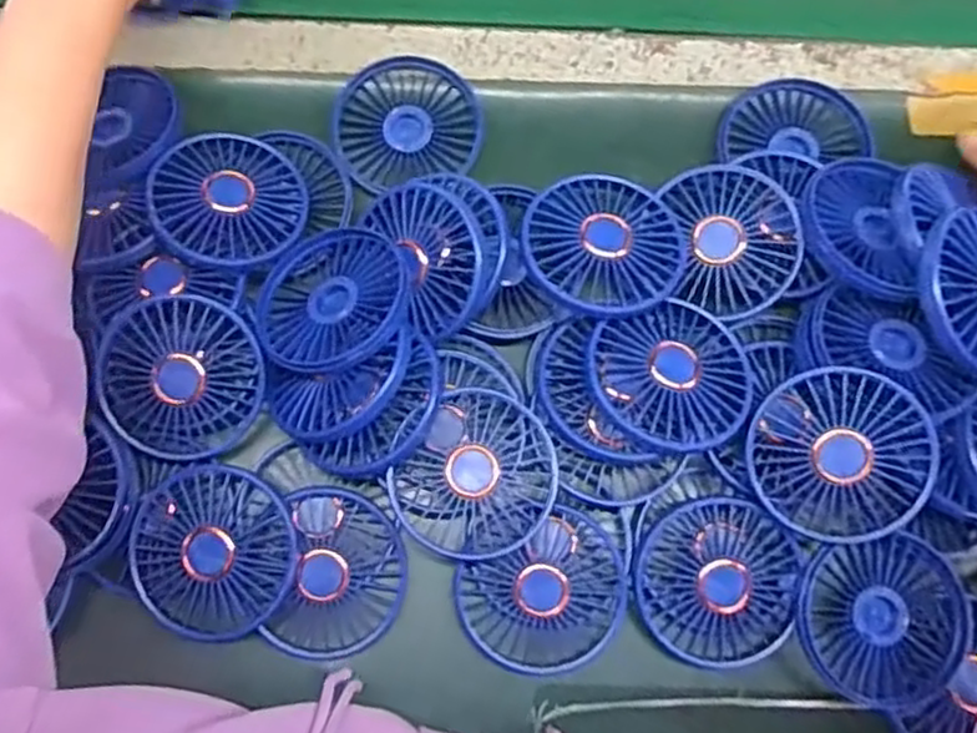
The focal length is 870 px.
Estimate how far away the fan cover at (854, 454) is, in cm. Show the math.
Opposite edges: (745, 454), (939, 454)
Real size ≈ 10.0 cm
Size in the image = 939 - 745 = 194 px
Distance from the camera = focal length * real size / size in the image = 870 * 10.0 / 194 = 44.8 cm
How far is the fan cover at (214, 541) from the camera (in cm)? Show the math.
Opposite edges: (213, 463), (213, 642)
Real size ≈ 9.5 cm
Size in the image = 642 - 463 = 179 px
Distance from the camera = focal length * real size / size in the image = 870 * 9.5 / 179 = 46.2 cm
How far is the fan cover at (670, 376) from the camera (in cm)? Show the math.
Opposite edges: (588, 376), (753, 376)
Real size ≈ 8.7 cm
Size in the image = 753 - 588 = 165 px
Distance from the camera = focal length * real size / size in the image = 870 * 8.7 / 165 = 45.9 cm
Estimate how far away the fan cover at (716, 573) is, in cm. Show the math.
Opposite edges: (716, 497), (716, 668)
Real size ≈ 9.1 cm
Size in the image = 668 - 497 = 171 px
Distance from the camera = focal length * real size / size in the image = 870 * 9.1 / 171 = 46.3 cm
